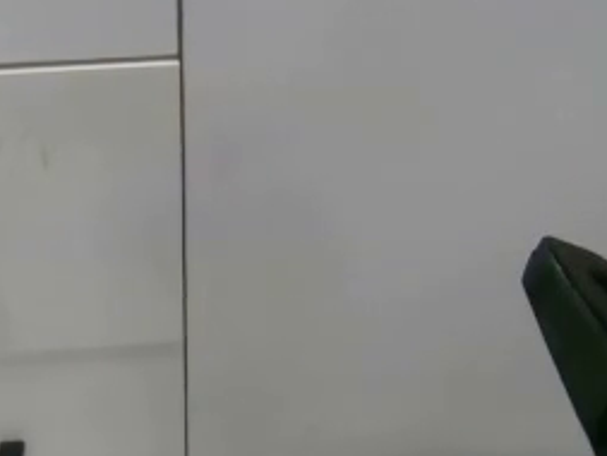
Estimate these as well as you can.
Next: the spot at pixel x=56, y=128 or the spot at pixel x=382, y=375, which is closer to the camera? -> The spot at pixel x=56, y=128
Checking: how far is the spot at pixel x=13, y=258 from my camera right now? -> 499 mm
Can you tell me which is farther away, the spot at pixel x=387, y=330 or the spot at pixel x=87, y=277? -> The spot at pixel x=387, y=330
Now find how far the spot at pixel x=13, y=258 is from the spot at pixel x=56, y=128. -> 101 mm
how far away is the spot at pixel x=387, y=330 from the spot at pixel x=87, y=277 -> 231 mm
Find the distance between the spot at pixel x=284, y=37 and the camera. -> 457 mm
